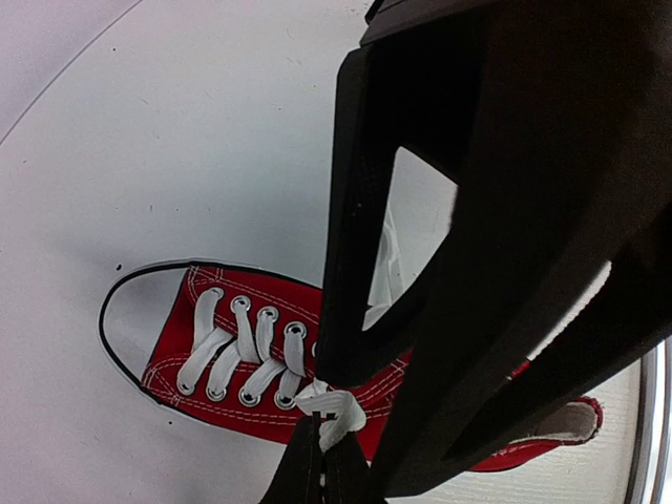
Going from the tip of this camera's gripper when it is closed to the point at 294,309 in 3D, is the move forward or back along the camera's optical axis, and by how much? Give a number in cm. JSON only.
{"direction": "forward", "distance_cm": 6.4}

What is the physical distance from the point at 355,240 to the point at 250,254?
160 millimetres

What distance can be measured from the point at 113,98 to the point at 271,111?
20.3cm

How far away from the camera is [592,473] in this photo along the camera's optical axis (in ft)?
0.47

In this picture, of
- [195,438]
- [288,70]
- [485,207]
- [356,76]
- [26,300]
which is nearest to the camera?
[485,207]

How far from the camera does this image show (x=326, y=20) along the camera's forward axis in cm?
36.5

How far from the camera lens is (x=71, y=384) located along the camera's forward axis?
0.19m

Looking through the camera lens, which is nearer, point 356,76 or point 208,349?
point 356,76

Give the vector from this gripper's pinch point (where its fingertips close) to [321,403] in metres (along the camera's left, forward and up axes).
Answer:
(0.002, 0.010, 0.003)

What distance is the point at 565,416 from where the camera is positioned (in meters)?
0.11

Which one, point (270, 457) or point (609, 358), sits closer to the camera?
point (609, 358)

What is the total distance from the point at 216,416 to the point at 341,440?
9.0 centimetres

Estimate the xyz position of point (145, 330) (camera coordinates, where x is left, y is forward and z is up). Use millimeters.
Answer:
(90, 159, -42)

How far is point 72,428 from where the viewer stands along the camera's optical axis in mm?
174

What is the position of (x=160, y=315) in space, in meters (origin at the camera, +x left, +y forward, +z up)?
(0.084, 0.164, -0.035)

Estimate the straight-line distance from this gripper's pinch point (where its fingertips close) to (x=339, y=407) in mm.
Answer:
8

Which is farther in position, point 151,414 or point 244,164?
point 244,164

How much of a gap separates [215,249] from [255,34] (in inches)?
11.03

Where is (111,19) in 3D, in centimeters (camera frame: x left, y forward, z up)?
(39.7, 48.6, 41.7)

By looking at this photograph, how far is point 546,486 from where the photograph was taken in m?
0.14

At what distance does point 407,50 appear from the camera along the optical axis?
6.4 cm

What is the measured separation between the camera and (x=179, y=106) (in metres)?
0.31

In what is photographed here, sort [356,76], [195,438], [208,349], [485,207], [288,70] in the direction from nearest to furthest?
[485,207], [356,76], [208,349], [195,438], [288,70]

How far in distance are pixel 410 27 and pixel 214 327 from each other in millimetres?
147

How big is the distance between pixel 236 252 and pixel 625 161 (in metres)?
0.22

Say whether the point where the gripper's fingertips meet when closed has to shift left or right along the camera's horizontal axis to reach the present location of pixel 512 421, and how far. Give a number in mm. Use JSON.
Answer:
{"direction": "right", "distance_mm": 33}

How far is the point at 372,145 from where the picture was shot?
7.1 cm
